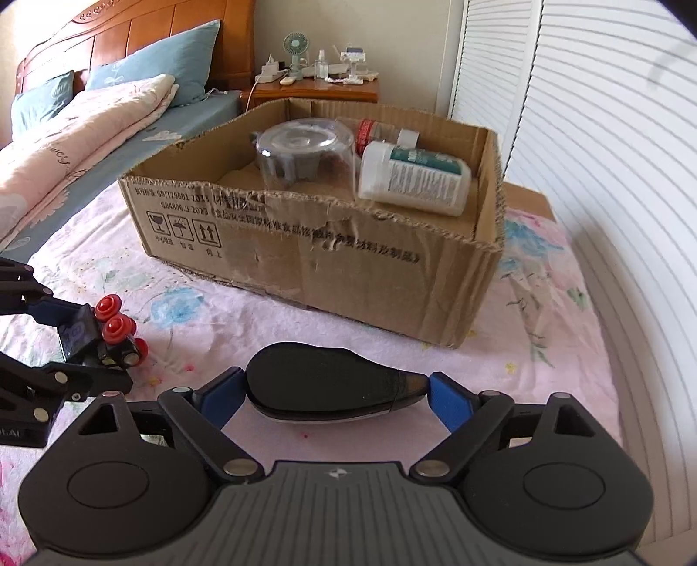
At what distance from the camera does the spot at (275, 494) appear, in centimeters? ~4.9 cm.
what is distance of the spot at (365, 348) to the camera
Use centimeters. ~18.7 cm.
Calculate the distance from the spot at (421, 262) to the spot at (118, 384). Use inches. ~6.8 in.
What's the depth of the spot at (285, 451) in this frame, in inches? ~5.7 in.
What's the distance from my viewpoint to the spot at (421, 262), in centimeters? ~14.5 cm.
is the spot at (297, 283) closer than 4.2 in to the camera No.
